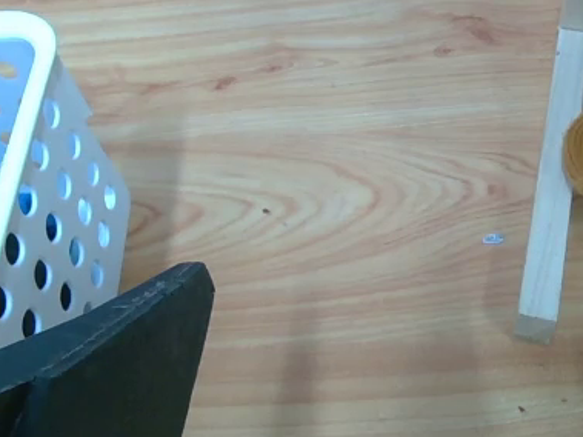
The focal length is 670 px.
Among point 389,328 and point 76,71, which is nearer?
point 389,328

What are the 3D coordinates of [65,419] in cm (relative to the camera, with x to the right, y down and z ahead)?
(-3.0, 2.7, 9.6)

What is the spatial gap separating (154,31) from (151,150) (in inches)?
2.66

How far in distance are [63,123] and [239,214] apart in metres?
0.072

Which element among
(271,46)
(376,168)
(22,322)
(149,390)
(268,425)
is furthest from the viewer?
(271,46)

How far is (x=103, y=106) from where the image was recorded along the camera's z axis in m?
0.300

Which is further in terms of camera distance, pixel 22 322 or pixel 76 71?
pixel 76 71

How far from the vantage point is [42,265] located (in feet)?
0.663

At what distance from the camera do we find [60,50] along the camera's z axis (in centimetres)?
32.0

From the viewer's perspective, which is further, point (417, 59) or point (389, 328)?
point (417, 59)

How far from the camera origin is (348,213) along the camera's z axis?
0.826 ft

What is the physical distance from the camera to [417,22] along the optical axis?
29.2 centimetres

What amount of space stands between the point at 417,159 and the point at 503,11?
0.089m

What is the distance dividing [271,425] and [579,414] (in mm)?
98

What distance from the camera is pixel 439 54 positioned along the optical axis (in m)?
0.282

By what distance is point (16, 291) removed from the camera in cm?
18.4

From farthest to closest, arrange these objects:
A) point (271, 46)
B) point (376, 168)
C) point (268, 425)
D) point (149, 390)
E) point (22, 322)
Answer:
point (271, 46), point (376, 168), point (268, 425), point (22, 322), point (149, 390)

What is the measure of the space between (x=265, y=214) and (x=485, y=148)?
0.090m

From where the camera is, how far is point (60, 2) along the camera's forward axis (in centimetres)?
33.7

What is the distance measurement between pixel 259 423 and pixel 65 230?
8.5 centimetres

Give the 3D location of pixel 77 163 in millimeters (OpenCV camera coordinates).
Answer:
(-66, -18, 225)

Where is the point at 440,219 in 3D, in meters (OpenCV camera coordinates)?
(0.056, 0.000, 0.243)

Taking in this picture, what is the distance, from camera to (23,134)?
191 mm
